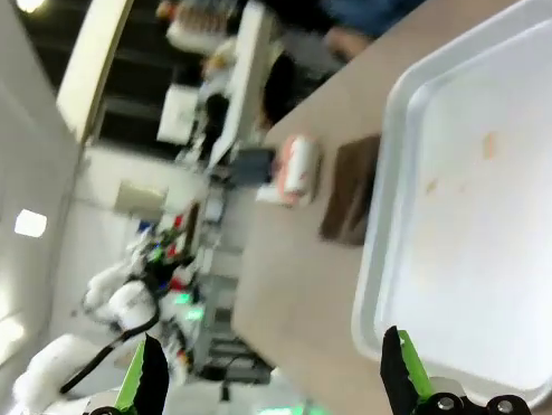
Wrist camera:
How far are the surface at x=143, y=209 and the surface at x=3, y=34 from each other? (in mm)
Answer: 3313 mm
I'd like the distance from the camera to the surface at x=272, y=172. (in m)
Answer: 0.824 m
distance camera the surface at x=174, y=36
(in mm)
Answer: 4673 mm
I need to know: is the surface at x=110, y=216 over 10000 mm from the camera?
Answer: No
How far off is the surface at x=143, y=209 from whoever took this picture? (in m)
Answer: 5.366 m
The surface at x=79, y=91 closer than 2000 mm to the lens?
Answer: No
